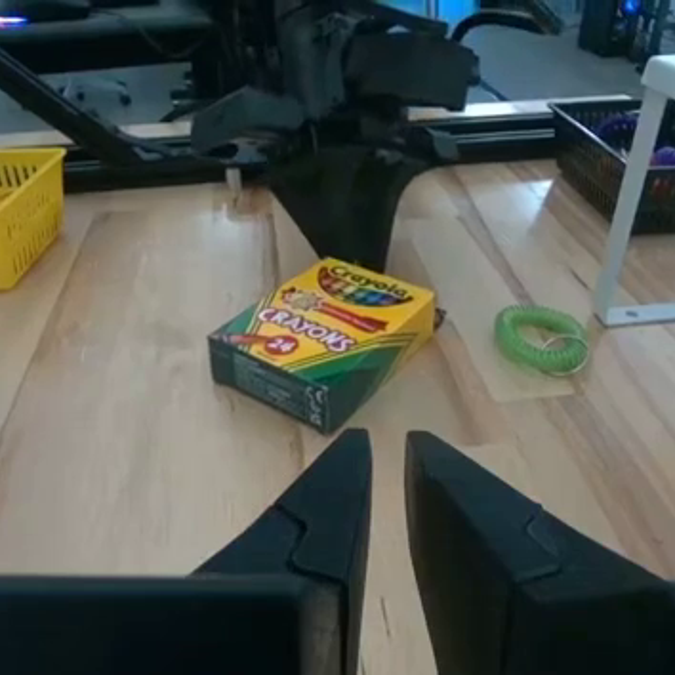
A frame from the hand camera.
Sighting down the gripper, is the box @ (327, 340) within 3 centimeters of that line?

Nope.

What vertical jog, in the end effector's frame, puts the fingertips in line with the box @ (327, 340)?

Down 4.3 centimeters.

